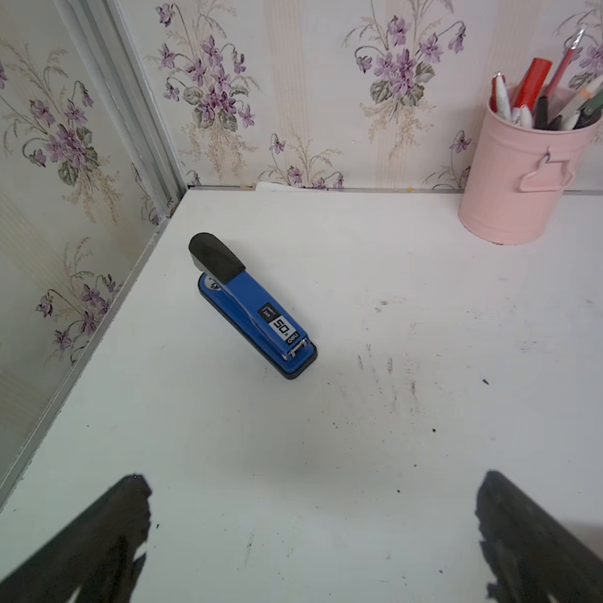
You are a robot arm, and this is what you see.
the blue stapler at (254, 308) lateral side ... Left.
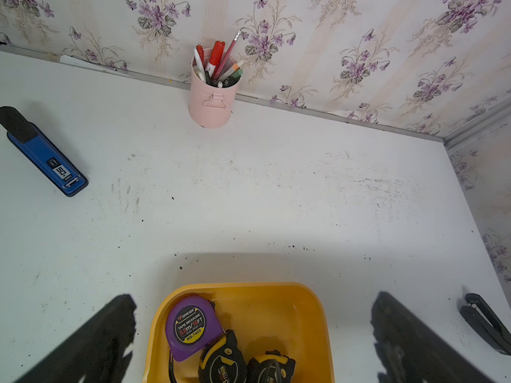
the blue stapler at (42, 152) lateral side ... Left.
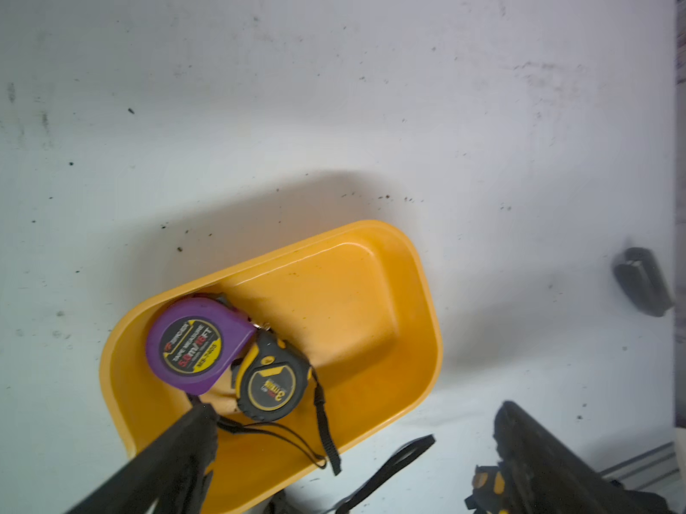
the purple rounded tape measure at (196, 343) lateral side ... Left.
